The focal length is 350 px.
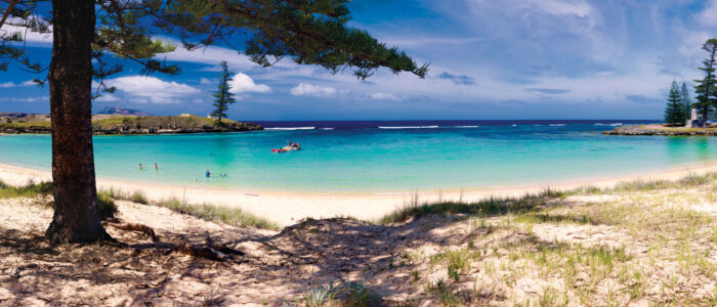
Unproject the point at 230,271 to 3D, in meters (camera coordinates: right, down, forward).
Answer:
(-1.41, 1.30, 3.85)

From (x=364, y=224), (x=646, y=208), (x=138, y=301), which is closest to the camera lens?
(x=138, y=301)

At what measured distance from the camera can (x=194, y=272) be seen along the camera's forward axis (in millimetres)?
3668

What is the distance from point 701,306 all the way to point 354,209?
9466 millimetres

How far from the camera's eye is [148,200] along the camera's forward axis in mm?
8125

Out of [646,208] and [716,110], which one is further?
[716,110]

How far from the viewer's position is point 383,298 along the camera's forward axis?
2.85m

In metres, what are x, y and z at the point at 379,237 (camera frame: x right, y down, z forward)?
(0.33, 1.33, 5.48)

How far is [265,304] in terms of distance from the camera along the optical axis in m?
2.80

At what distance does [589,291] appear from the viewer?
272 cm

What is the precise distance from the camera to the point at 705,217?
13.9ft

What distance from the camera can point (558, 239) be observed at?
3.99 metres

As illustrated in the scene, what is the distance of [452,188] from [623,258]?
43.5ft

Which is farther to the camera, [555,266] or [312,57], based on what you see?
[312,57]

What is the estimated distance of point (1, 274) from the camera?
10.1ft

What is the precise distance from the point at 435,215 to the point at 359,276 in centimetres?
284

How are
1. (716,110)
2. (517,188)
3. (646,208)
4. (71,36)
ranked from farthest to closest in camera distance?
(716,110), (517,188), (646,208), (71,36)

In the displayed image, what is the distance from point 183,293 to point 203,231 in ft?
11.2

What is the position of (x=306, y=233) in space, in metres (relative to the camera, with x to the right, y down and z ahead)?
(-0.85, 1.32, 5.71)

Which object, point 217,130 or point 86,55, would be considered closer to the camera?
point 86,55

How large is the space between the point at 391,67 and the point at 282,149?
3017 cm

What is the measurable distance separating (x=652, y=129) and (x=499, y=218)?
2711 inches

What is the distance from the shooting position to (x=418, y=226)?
5672 mm
